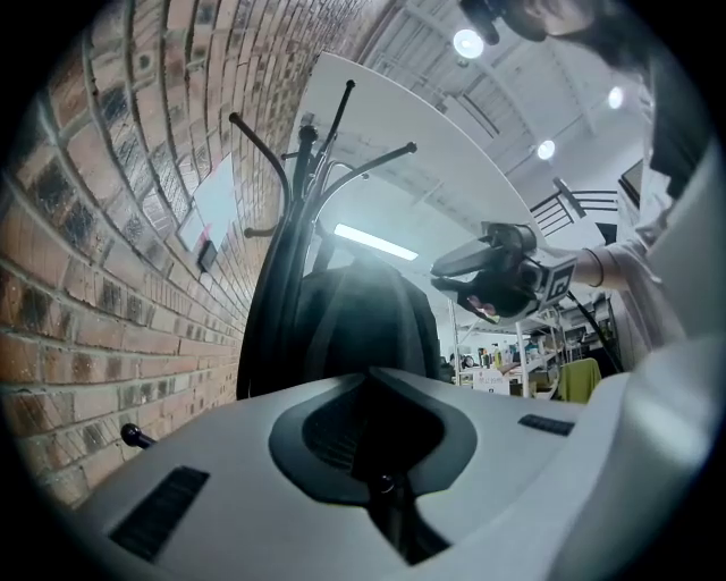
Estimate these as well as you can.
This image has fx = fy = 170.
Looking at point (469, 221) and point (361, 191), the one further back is point (469, 221).
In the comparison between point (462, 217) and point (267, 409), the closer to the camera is point (267, 409).
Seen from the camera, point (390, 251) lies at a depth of 2.1 m.
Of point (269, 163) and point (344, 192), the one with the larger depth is point (344, 192).
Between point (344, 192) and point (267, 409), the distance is 2.0 m.
